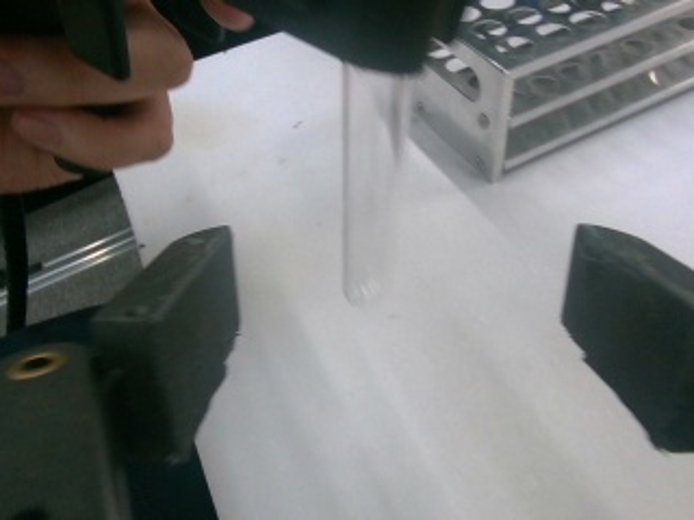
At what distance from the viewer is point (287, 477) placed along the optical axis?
7.52 inches

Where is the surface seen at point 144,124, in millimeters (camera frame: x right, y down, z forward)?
(-66, -44, 156)

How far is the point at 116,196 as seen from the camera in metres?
1.330

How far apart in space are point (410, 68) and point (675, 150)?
0.270m

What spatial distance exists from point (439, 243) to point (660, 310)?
0.184 meters

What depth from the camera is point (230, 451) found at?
20.2 centimetres

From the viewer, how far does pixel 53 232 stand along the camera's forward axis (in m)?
1.269

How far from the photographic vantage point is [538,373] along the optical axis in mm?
201

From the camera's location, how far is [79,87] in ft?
0.450

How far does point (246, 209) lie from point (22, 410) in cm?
24.5

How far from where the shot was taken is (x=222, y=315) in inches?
3.60

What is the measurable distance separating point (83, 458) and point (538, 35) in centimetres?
26.6

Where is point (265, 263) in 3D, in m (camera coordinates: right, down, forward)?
(-0.045, 0.002, 0.266)

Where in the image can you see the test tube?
(369, 185)

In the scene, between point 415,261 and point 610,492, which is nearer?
point 610,492

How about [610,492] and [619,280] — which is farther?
[610,492]

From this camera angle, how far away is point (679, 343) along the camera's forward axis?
6.9 centimetres

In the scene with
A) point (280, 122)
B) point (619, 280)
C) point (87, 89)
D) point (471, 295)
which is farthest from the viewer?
point (280, 122)
